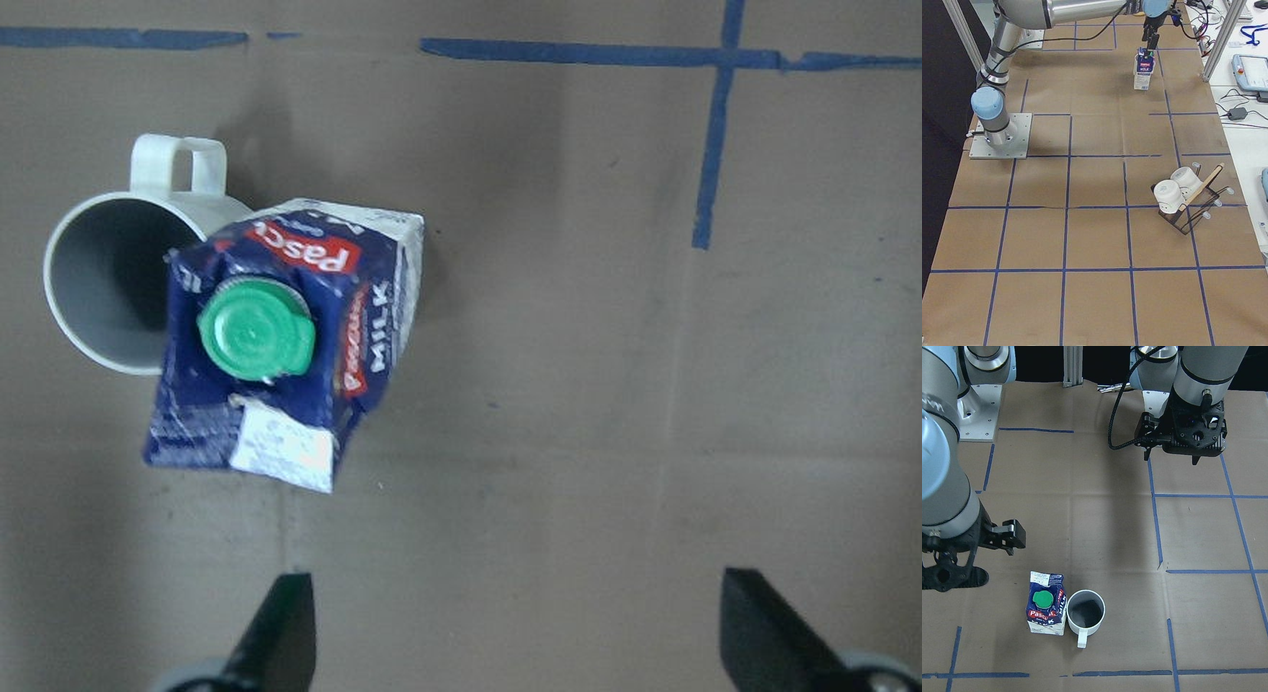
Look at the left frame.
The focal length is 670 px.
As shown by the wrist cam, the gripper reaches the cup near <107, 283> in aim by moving up.
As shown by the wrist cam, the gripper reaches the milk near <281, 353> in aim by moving up.
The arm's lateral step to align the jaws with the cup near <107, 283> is 19.1 cm to the left.
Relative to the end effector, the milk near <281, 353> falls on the left.
